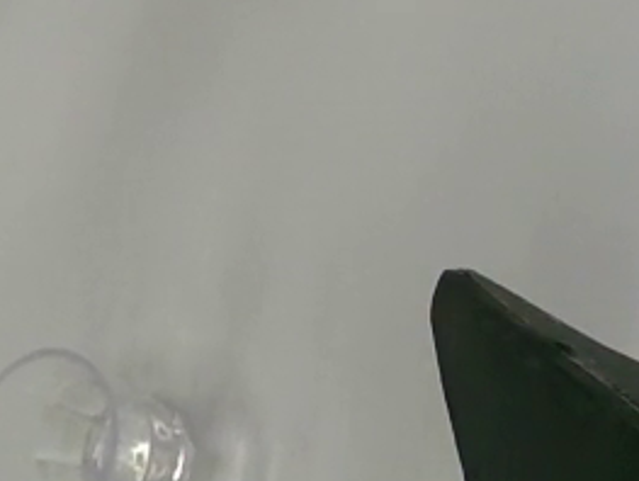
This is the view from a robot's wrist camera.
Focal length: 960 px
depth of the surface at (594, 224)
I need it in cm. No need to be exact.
36 cm
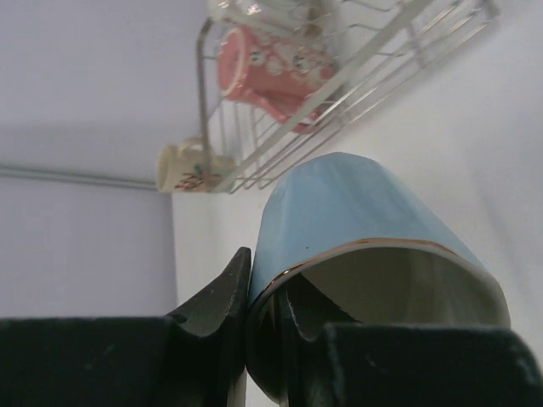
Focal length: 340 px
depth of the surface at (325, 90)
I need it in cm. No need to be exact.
33 cm
